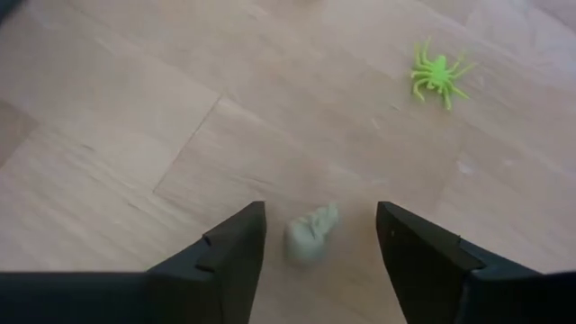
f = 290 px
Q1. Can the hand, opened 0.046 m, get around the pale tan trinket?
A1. Yes

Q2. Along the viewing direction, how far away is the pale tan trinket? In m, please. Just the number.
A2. 0.113

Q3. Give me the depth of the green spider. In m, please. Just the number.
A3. 0.135

